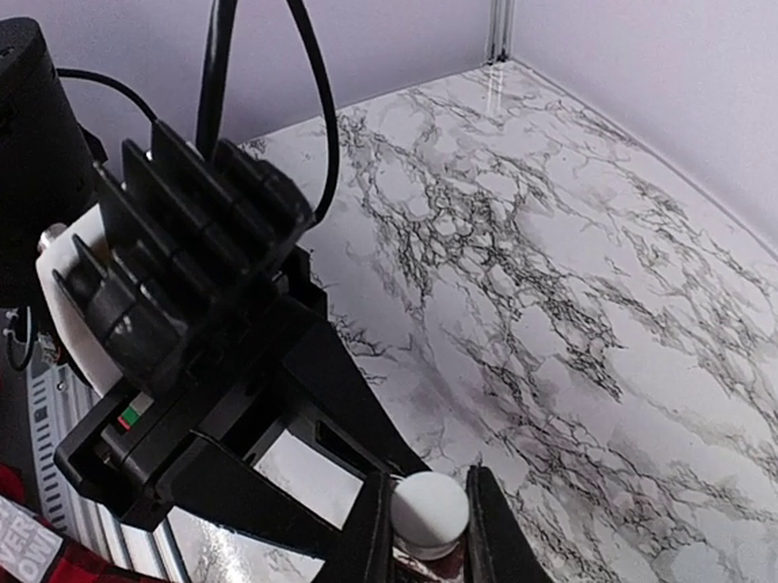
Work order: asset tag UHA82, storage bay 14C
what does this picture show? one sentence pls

A black robotic gripper reaches over a white marble-patterned surface with pale walls behind, and a white round-topped object sits at its fingertips.

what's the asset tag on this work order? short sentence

The asset tag is UHA82.

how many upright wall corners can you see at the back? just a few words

Just one corner.

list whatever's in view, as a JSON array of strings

["black gripper", "black cables", "white round-topped object", "marble-patterned surface", "pale walls", "red item with white lettering"]

